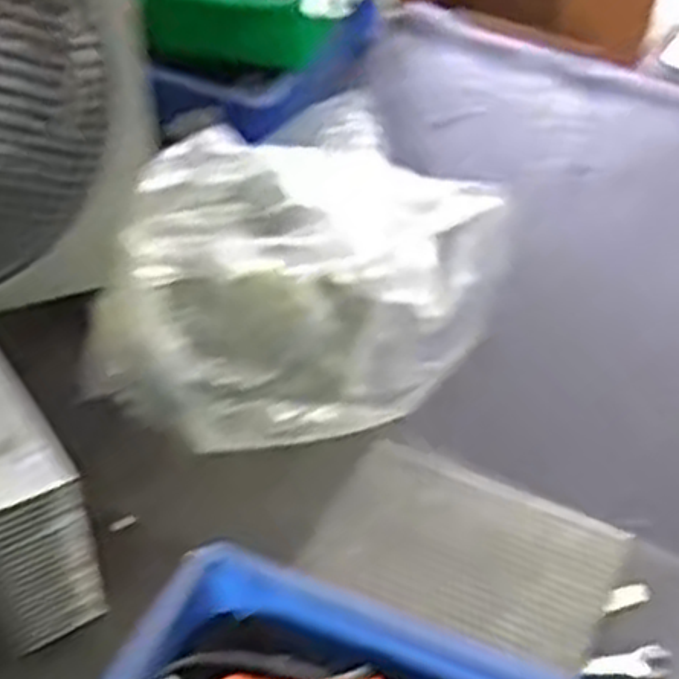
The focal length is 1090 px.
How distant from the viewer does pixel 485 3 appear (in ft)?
6.31

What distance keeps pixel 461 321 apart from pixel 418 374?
0.171 ft

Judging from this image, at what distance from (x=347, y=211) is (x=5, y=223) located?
25.7cm

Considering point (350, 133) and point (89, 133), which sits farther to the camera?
point (350, 133)

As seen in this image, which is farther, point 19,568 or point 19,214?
point 19,214

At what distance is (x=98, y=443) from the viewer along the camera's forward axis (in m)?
0.84

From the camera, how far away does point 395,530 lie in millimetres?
722

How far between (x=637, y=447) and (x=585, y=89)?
424 mm

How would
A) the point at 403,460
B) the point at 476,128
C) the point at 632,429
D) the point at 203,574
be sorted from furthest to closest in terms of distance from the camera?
the point at 476,128 > the point at 632,429 > the point at 403,460 > the point at 203,574

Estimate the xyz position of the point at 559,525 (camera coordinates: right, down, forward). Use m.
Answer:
(0.148, 0.125, 0.727)

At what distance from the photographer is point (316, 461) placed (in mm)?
812

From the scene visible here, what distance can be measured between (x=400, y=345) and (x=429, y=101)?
0.44 m

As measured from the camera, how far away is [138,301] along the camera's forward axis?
0.81 metres

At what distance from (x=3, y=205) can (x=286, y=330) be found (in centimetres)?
22.9

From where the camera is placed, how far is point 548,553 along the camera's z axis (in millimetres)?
717

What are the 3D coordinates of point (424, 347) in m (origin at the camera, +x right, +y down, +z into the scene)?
(0.066, 0.006, 0.847)

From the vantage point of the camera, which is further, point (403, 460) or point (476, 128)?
point (476, 128)

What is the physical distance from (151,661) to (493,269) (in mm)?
395

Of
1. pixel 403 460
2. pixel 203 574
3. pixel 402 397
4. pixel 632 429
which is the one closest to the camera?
pixel 203 574

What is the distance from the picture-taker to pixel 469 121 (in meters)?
1.19

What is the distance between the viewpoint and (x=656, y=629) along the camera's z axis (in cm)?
72.6

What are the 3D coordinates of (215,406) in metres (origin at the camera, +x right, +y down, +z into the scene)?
(-0.089, 0.049, 0.785)

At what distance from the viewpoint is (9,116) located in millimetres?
772
